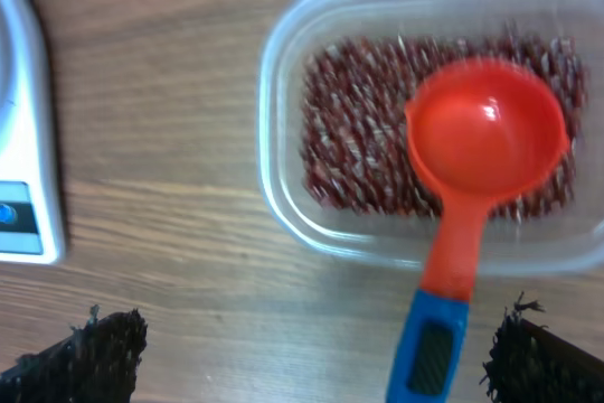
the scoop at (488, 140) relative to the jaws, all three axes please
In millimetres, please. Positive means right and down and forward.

(+75, -27, +91)

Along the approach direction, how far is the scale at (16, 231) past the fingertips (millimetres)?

154

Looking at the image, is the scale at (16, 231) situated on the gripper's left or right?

left

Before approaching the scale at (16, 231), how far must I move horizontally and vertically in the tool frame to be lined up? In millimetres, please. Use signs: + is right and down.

(-224, +58)

